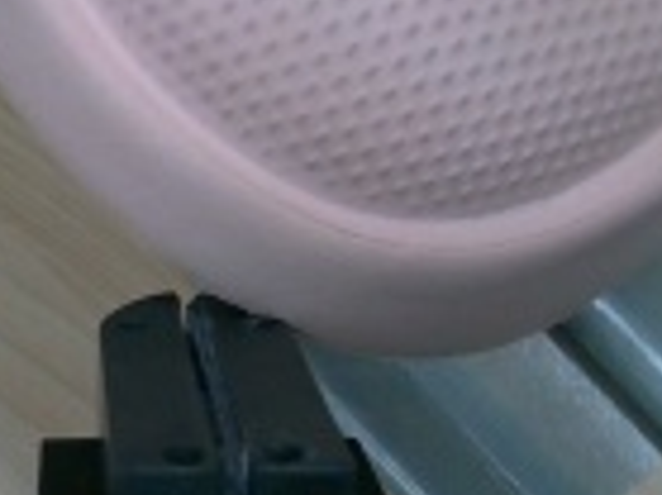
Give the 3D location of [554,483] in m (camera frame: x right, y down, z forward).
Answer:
(0.064, 0.070, 0.324)

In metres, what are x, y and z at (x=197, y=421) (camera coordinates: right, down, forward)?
(-0.012, 0.016, 0.093)

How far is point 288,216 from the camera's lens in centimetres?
11.3

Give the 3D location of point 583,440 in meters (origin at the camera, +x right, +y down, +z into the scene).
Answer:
(0.072, 0.058, 0.328)

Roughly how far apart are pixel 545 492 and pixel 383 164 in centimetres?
22.7

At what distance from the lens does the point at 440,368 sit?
32.1 centimetres

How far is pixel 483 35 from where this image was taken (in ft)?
0.397

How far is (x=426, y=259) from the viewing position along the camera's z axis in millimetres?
117

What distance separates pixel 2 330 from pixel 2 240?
0.090ft

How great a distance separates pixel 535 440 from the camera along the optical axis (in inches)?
12.77

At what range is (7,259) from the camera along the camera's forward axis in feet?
0.981

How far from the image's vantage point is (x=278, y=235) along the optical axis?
11.3 centimetres

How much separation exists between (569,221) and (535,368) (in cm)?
21.0

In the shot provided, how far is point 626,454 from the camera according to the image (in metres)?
0.330

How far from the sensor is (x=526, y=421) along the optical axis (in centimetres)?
32.4
